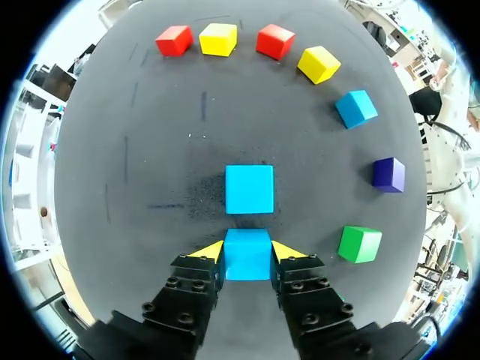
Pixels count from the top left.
Query: If the arm slides the green cube seen at (361, 241) to the left in the image, does that move it away from or toward the blue cube seen at (249, 183)?
Result: toward
Query: Reading the picture as a north-up map, is the green cube seen at (361, 241) further south than the yellow cube seen at (317, 63)?
Result: yes
Query: Between the yellow cube seen at (317, 63) and the image centre, which has the smaller pixel x-coordinate, the centre or the object?
Result: the centre
Query: If the camera swivels sideways, in which direction, left or right, is the green cube seen at (361, 241) lost before it is ever centred?
Result: left
